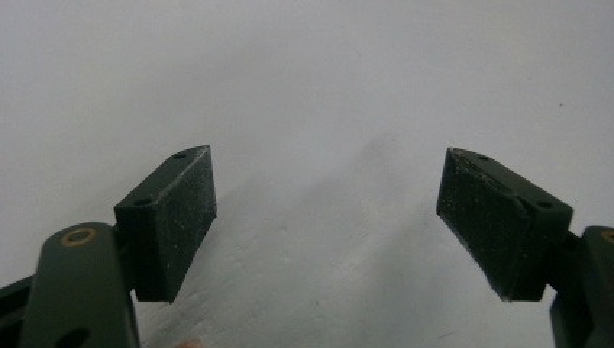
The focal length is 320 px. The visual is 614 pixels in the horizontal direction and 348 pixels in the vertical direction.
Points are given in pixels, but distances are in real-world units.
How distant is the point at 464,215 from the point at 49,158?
14.7cm

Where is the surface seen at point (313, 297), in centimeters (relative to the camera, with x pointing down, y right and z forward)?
(4.4, 0.2, 11.1)

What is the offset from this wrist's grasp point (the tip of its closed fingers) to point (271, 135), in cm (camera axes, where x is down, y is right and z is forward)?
(-1.2, -2.0, 2.5)

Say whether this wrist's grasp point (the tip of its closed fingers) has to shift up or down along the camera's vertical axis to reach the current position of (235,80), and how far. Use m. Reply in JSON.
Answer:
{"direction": "up", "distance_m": 0.037}

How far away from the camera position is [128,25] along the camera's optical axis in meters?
0.144

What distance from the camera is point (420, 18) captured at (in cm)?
16.9

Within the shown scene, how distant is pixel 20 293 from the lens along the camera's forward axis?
6.2cm

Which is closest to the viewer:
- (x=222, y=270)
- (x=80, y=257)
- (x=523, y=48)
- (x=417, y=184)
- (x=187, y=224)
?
(x=80, y=257)

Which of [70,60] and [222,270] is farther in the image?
[70,60]

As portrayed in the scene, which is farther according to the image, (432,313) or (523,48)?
(523,48)

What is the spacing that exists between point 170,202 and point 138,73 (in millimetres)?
89

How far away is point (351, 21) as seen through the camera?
0.162 meters

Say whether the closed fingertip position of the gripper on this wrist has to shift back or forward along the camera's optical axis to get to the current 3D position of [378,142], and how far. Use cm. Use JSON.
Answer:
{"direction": "forward", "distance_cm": 3.0}

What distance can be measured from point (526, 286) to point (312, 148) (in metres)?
0.086

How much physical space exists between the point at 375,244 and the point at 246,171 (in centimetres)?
5.8

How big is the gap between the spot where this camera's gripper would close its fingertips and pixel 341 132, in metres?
0.034

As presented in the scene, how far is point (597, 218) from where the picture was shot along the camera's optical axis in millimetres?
138

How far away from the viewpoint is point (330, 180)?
0.129 metres

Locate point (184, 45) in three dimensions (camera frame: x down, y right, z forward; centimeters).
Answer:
(-5.9, -5.6, 14.4)

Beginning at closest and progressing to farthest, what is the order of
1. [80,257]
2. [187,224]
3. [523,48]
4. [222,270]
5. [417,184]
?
[80,257] < [187,224] < [222,270] < [417,184] < [523,48]

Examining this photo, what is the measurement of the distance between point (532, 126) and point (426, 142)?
58mm

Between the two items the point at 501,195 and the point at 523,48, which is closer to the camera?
the point at 501,195

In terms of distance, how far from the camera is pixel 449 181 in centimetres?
9.9

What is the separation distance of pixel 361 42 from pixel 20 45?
0.496 feet

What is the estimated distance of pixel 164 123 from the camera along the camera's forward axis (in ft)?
0.421

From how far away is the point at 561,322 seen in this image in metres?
0.065

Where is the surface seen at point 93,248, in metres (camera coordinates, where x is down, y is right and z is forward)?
(0.015, -0.044, 0.064)
